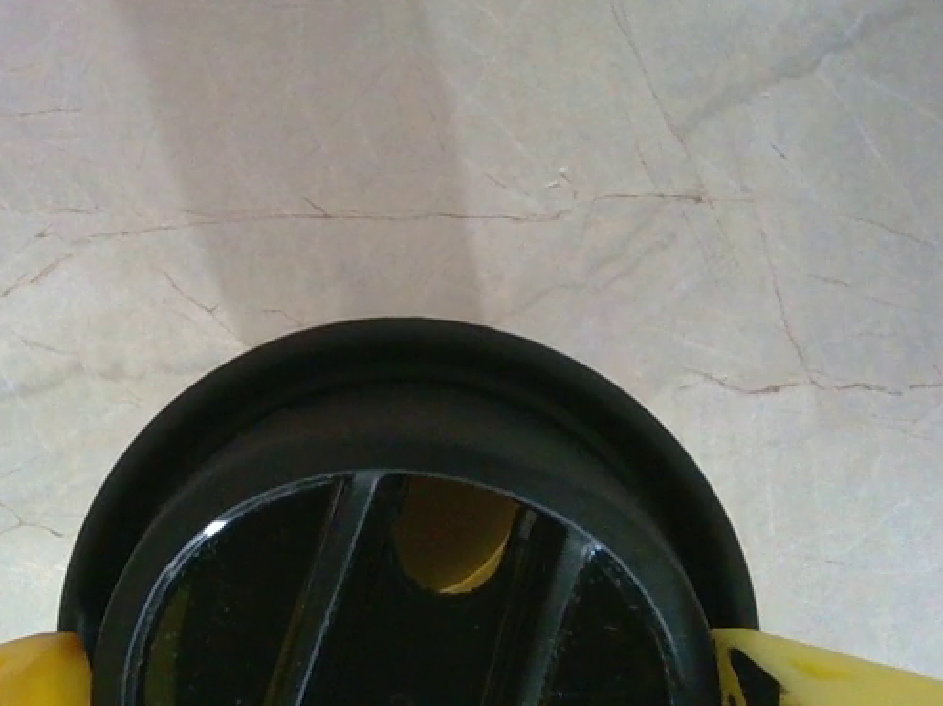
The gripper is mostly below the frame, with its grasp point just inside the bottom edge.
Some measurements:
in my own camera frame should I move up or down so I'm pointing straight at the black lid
Move the hand up.

